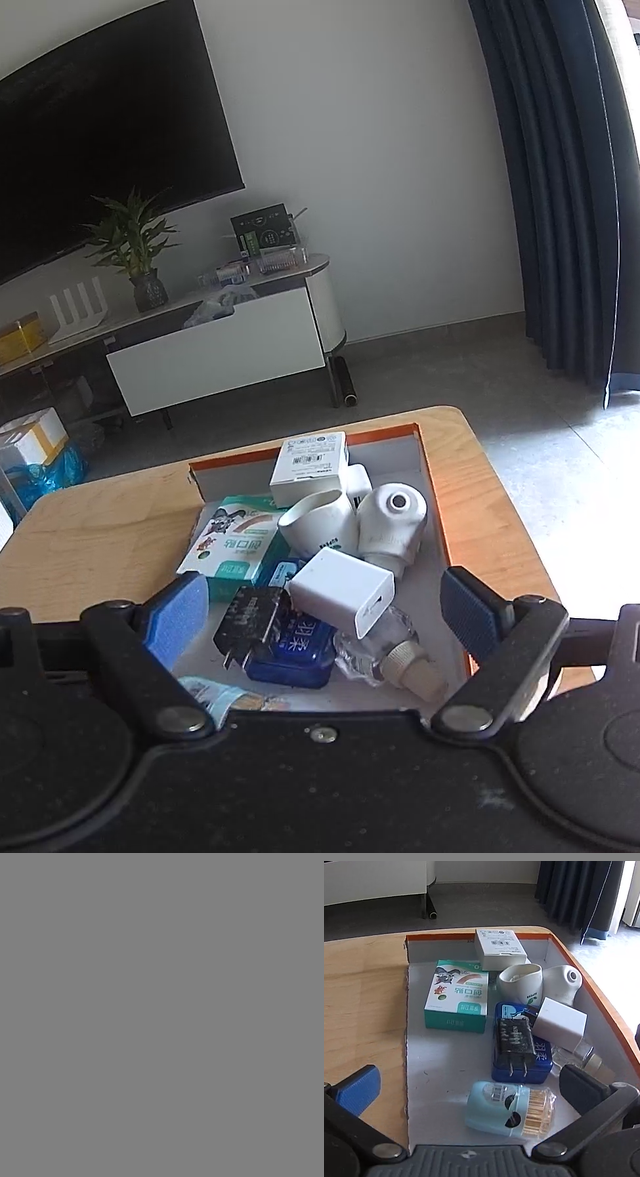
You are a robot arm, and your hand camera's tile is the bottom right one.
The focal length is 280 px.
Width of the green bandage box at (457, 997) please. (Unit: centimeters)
6.5 cm
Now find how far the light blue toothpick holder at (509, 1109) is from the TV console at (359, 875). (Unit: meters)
1.113 m
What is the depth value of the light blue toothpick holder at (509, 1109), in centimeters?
19.2 cm
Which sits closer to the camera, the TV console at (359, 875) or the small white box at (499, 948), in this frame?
The small white box
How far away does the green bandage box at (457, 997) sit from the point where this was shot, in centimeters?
30.2 cm
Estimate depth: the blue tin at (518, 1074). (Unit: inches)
9.4 in
